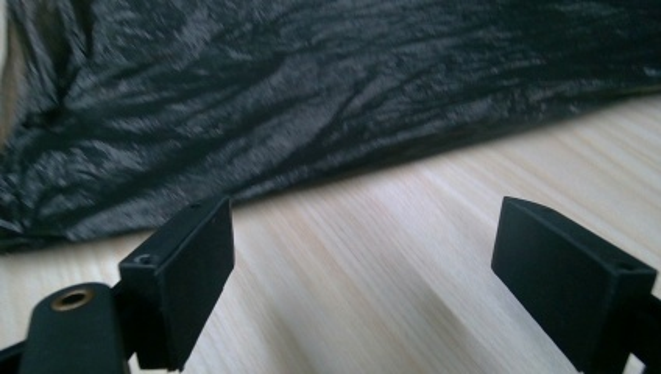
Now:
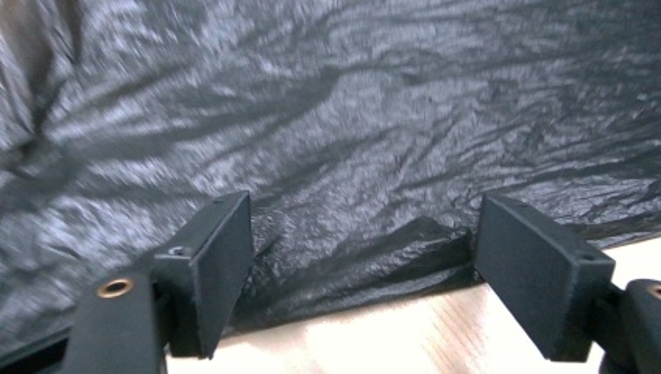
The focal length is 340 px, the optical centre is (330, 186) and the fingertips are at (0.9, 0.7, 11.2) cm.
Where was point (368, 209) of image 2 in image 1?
[305, 138]
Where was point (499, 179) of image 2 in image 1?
[399, 113]
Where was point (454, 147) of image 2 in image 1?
[368, 97]
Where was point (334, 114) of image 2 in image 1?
[282, 82]
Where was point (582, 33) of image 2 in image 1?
[465, 20]
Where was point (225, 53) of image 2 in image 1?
[201, 47]
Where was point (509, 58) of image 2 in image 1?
[412, 39]
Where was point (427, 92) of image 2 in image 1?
[350, 64]
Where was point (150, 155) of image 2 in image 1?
[146, 113]
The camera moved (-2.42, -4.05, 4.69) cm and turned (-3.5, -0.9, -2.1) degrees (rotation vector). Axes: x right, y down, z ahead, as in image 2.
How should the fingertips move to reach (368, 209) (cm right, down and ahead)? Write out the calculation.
In image 1: (305, 138)
Lens distortion: small
With the camera's turn undone = (305, 138) rotated by (3.5, 0.9, 2.1) degrees = (312, 116)
Shift in y = 116 - 209 = -93 px
Pixels from centre = 116 - 186 = -70 px
Depth = (focal length * move down - pixels from centre * move ahead) / shift = (340 * (-4.05) - (-70) * 4.69) / (-93) = (-1377 - (-328.3)) / (-93) = -1048.7 / (-93) = 11.3 cm
Right of the camera = (x - centre x) * depth / focal length = (368 - 330) * 11.3 / 340 = 1.3 cm
Down from the camera = (y - centre y) * depth / focal length = (209 - 186) * 11.3 / 340 = 0.8 cm
Offset = (right, down, depth) - fingertips = (1.3, 0.8, 11.3) - (0.9, 0.7, 11.2) = (0.4, 0.1, 0.1) cm
Between the fingers? yes
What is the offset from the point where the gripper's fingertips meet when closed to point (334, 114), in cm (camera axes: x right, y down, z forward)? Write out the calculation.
In image 1: (282, 82)
Lens distortion: small
With the camera's turn undone = (282, 82) rotated by (3.5, 0.9, 2.1) degrees = (291, 57)
Shift in y = 57 - 114 = -57 px
Pixels from centre = 57 - 186 = -129 px
Depth = (focal length * move down - pixels from centre * move ahead) / shift = (340 * (-4.05) - (-129) * 4.69) / (-57) = (-1377 - (-605.01)) / (-57) = -771.99 / (-57) = 13.5 cm
Right of the camera = (x - centre x) * depth / focal length = (334 - 330) * 13.5 / 340 = 0.2 cm
Down from the camera = (y - centre y) * depth / focal length = (114 - 186) * 13.5 / 340 = -2.9 cm
Offset = (right, down, depth) - fingertips = (0.2, -2.9, 13.5) - (0.9, 0.7, 11.2) = (-0.7, -3.6, 2.3) cm
Between the fingers? no
